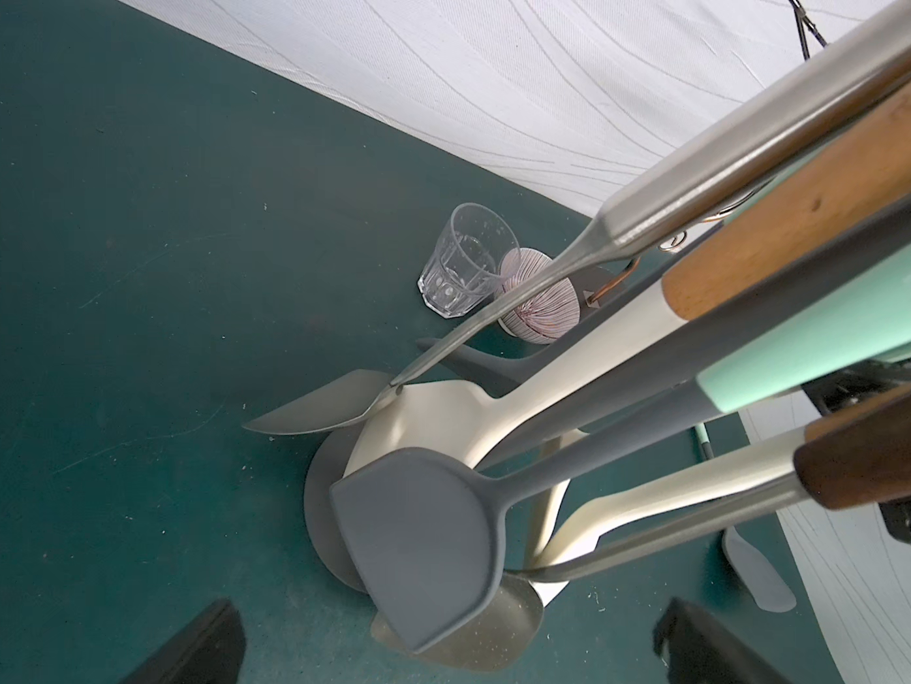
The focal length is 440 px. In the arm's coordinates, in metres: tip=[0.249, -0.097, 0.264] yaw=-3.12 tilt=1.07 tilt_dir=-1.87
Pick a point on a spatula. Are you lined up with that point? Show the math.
Spatula: pixel (810, 102)
Spot straight below the gripper: (256, 639)
Gap right in the image ≈ 0.044 m
Gap up in the image ≈ 0.095 m
Image right, in the arm's axes = (cos(yaw), sin(yaw)) = (cos(-3.12), sin(-3.12)) = (-1.000, -0.022)
Image up, in the arm's axes = (-sin(yaw), cos(yaw)) = (0.022, -1.000)
Move = gap right × image right + gap up × image up = 0.044 × (-1.000, -0.022) + 0.095 × (0.022, -1.000) = (-0.042, -0.096) m
Goal = tip + move = (0.249, -0.097) + (-0.042, -0.096) = (0.207, -0.193) m
Length of the move = √((-0.042)² + (-0.096)²) = 0.105 m
Lined up (within 0.02 m)? 0.105 ≥ 0.02, so no
